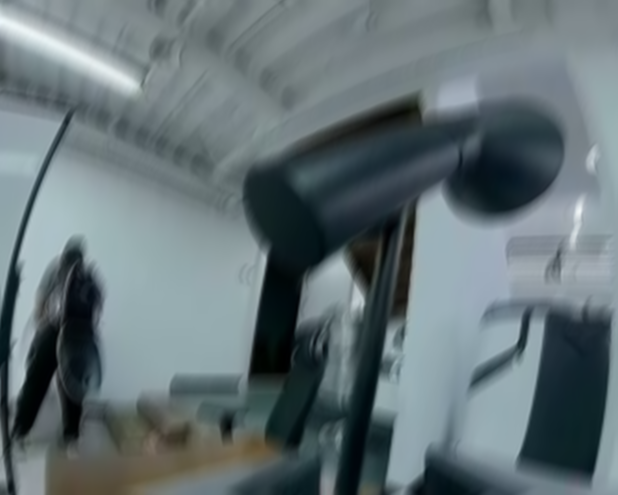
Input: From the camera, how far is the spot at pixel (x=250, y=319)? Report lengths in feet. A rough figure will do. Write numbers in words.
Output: Thirteen feet.
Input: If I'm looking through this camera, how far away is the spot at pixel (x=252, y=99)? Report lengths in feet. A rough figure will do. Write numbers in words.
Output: Seven feet.
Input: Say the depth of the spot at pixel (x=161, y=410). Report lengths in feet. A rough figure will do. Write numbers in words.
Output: Eight feet.
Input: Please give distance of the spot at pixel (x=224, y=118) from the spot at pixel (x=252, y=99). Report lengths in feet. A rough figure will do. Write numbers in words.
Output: Two feet.
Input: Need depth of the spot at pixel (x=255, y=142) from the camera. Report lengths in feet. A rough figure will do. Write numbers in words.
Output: Nine feet.
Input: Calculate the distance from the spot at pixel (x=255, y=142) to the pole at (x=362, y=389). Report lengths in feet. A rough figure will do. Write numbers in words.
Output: Nine feet.
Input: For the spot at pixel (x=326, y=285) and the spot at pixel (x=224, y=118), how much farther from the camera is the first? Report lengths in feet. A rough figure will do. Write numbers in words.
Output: Six feet.
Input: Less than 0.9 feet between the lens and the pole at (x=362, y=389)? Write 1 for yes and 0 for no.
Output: 1
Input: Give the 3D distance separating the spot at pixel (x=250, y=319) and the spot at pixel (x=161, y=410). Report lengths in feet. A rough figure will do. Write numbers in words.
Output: Six feet.
